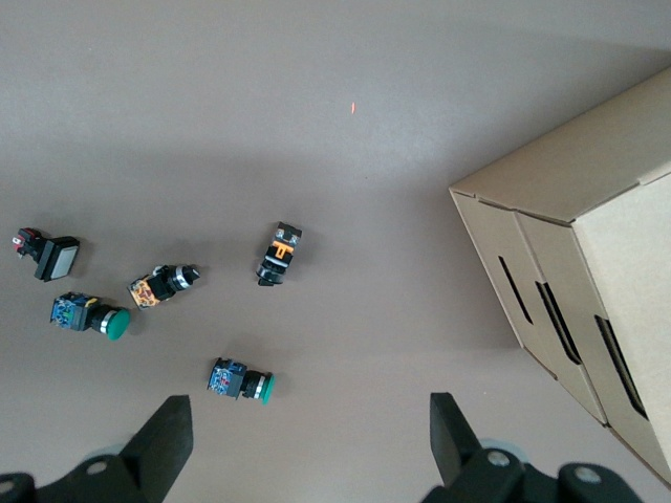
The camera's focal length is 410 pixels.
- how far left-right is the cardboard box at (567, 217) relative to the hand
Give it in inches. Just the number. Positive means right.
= 6.1
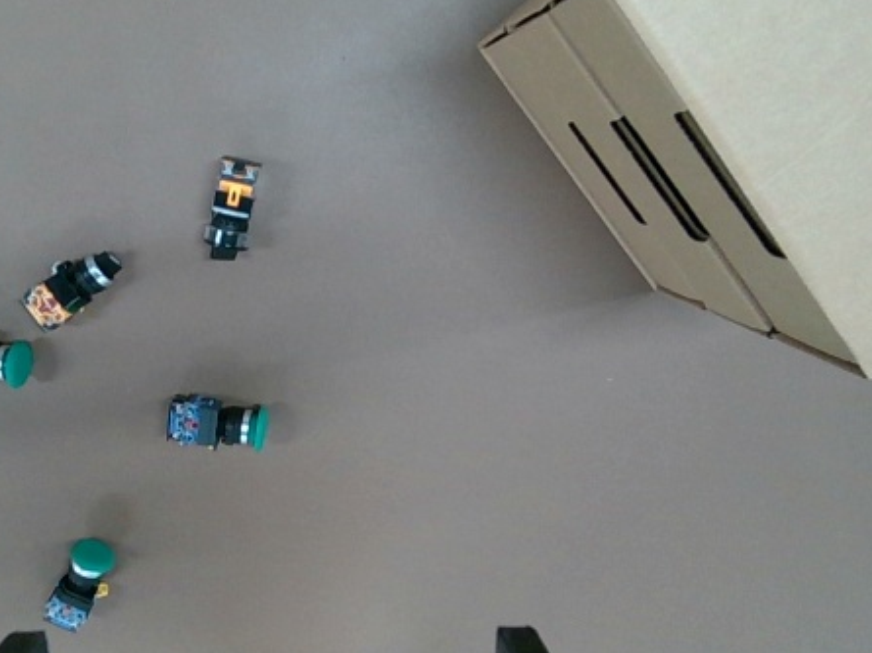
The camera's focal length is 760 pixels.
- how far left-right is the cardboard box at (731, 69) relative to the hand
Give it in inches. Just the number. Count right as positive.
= 7.6
